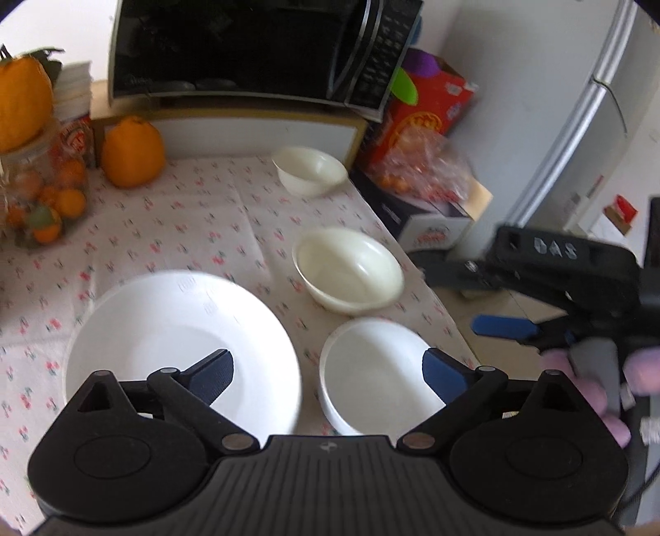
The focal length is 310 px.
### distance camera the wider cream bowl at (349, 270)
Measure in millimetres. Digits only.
360

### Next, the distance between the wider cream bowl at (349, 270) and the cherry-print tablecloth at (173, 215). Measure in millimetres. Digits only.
228

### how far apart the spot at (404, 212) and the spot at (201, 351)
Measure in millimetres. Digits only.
563

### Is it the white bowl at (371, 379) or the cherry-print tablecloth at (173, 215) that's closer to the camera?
white bowl

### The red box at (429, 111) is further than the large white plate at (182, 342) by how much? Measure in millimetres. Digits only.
426

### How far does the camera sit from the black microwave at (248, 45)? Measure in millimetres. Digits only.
322

